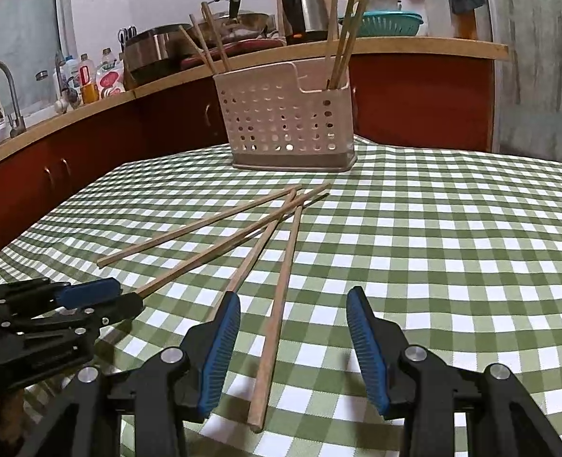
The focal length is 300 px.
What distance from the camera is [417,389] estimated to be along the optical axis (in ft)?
0.209

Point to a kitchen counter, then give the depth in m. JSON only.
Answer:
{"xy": [409, 43], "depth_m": 0.499}

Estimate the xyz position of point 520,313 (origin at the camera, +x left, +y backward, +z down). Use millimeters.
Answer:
(-152, -136, 55)

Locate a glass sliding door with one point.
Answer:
[553,45]

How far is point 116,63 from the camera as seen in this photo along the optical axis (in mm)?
1027

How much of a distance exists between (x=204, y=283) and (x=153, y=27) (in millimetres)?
1726

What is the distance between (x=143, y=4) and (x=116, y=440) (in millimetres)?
1952

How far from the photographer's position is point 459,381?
0.214ft

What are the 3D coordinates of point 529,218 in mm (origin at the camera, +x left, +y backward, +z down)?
(-243, -212, -9)

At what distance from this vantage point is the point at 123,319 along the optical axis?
18.2 centimetres

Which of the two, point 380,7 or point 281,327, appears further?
point 380,7

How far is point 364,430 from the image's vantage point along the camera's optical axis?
0.109 m

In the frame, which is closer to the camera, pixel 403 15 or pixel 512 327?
pixel 512 327

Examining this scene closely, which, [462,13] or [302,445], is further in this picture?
[462,13]

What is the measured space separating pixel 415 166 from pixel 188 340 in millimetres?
349

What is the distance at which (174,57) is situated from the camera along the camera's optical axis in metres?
0.955

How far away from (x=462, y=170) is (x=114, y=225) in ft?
1.492

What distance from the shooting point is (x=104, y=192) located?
0.477 metres

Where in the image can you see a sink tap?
(13, 92)

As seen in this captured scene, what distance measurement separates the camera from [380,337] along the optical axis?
0.288 feet
